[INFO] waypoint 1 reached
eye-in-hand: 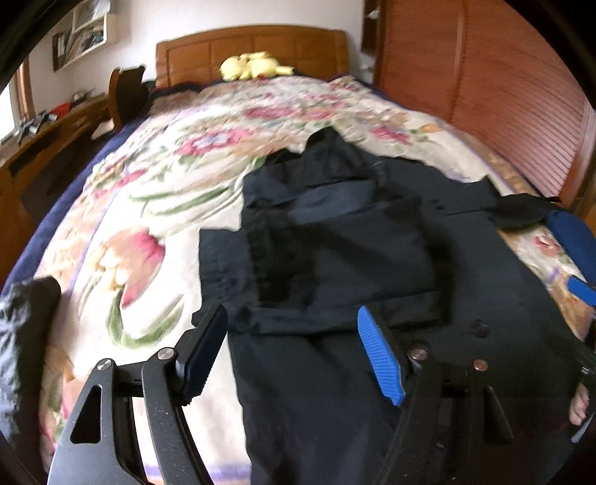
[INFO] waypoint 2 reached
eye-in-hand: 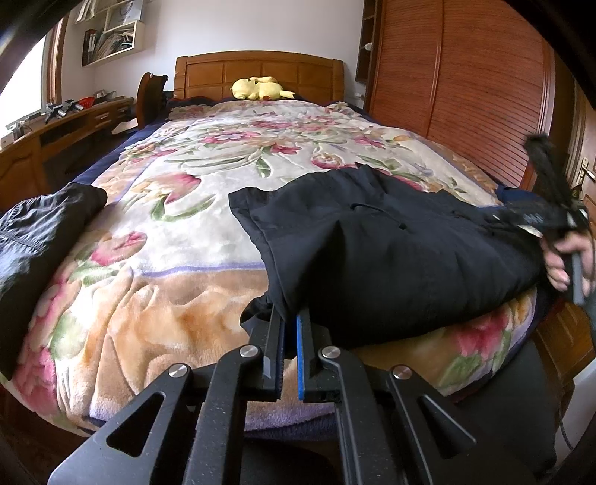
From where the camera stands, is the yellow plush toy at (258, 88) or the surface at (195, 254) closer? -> The surface at (195, 254).
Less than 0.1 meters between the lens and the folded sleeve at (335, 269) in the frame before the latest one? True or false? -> False.
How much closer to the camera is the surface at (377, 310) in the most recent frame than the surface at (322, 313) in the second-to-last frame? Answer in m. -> 0.048 meters.
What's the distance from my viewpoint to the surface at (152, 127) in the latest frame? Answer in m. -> 0.796 meters.
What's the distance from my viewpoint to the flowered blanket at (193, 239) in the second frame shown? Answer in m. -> 0.245 meters.
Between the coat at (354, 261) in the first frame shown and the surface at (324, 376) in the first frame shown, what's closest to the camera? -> The surface at (324, 376) in the first frame shown.
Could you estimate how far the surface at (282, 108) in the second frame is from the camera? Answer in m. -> 1.269 meters.
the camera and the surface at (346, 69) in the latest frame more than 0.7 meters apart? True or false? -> True.
